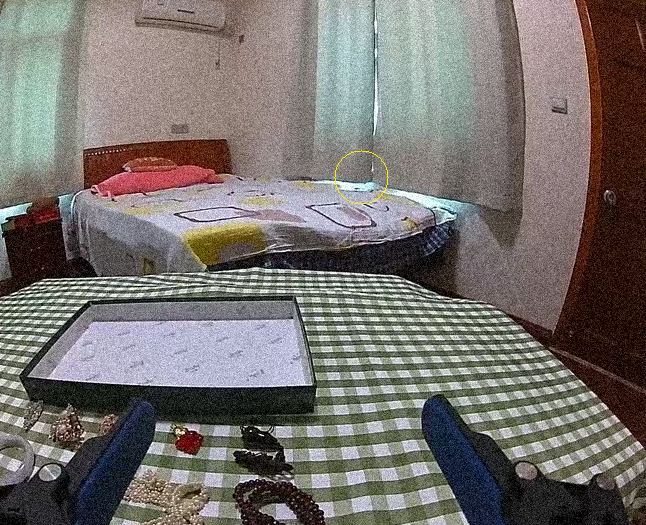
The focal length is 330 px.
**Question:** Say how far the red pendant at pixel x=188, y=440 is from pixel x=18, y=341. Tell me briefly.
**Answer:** Best guess: 37.4 cm.

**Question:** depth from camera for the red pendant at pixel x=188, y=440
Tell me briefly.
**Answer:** About 23.7 cm from the camera.

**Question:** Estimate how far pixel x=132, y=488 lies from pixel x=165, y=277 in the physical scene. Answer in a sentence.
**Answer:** That's roughly 51.9 cm.

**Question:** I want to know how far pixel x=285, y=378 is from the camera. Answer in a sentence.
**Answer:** It's 34.6 cm away.

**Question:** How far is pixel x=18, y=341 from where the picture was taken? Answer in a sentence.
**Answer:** Its depth is about 34.1 cm.

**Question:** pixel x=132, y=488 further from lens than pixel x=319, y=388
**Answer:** nope

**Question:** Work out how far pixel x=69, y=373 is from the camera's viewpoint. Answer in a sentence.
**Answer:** The camera is 29.8 cm from pixel x=69, y=373.

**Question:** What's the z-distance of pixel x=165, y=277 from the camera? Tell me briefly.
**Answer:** Approximately 64.2 cm.

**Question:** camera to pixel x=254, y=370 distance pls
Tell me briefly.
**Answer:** 35.6 cm, roughly.

